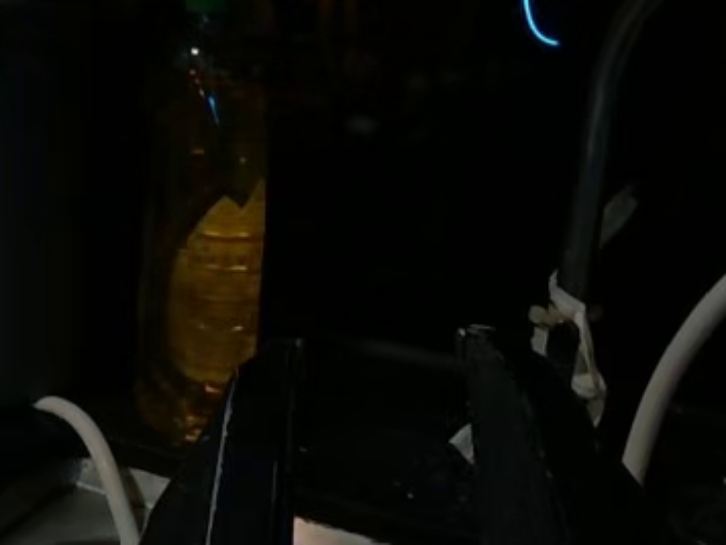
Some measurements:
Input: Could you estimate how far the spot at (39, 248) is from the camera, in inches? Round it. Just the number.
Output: 18
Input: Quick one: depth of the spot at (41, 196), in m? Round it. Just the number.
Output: 0.46
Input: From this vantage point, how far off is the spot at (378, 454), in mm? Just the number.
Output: 482
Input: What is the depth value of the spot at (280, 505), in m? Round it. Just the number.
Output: 0.08
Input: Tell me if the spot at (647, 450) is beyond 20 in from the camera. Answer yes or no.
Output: No
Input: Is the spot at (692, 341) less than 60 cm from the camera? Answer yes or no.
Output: Yes
